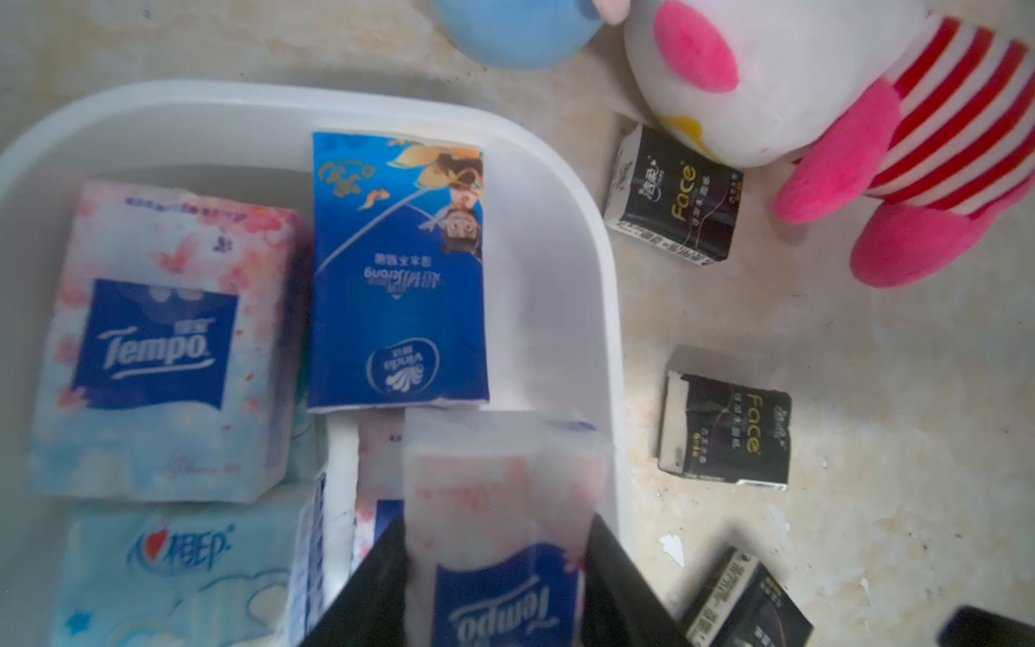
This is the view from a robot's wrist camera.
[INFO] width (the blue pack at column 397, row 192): 4.7 centimeters
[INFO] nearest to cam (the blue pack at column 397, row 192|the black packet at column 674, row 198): the blue pack
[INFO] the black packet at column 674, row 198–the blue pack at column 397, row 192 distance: 13.7 centimeters
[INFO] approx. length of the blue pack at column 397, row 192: 7.4 centimeters
